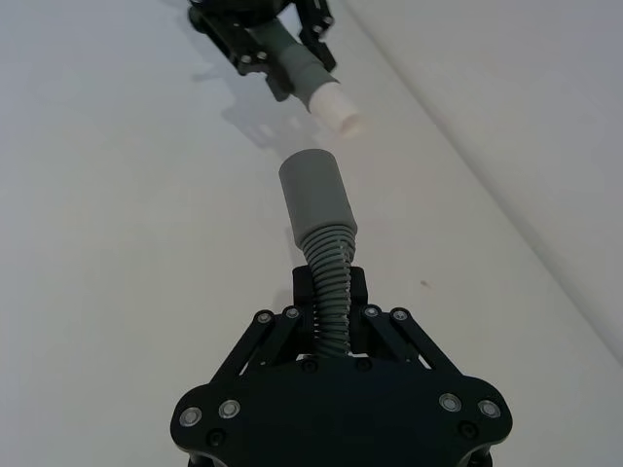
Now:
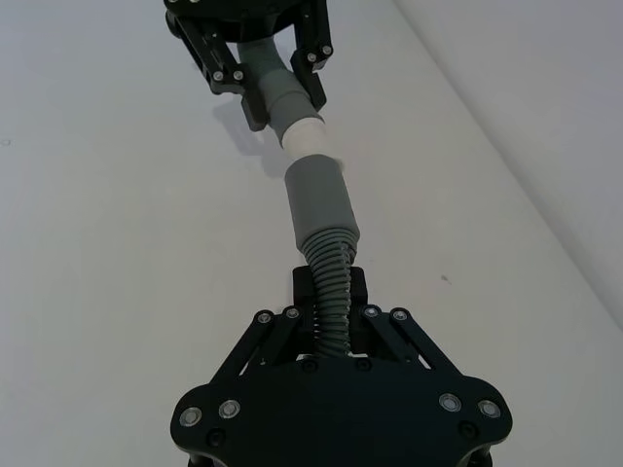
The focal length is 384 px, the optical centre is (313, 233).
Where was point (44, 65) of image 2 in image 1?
[30, 97]
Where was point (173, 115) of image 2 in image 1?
[158, 140]
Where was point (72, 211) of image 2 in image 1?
[65, 235]
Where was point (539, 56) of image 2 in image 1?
[494, 76]
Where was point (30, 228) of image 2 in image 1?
[24, 253]
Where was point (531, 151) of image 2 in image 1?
[494, 161]
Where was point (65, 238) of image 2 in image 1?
[59, 262]
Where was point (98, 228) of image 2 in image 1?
[91, 250]
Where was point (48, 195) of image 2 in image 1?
[40, 220]
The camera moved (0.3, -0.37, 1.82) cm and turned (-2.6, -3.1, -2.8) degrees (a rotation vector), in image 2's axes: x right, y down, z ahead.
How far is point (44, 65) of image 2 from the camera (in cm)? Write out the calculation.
Match in image 1: (30, 97)
Lens distortion: small
With the camera's turn undone = (30, 97) rotated by (2.6, 3.1, 2.8) degrees = (63, 70)
Parallax in x = 63 - 44 = 19 px
Pixels from centre = 63 - 313 = -250 px
Depth = (focal length * move right - pixels from centre * move ahead) / parallax = (384 * 0.3 - (-250) * 1.82) / 19 = (115.2 - (-455)) / 19 = 570.2 / 19 = 30.0 cm
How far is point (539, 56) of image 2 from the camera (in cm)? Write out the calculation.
Match in image 1: (494, 76)
Lens distortion: small
With the camera's turn undone = (494, 76) rotated by (2.6, 3.1, 2.8) degrees = (532, 60)
Parallax in x = 532 - 539 = -7 px, too small to triangulate
Estimated depth: about 38.2 cm
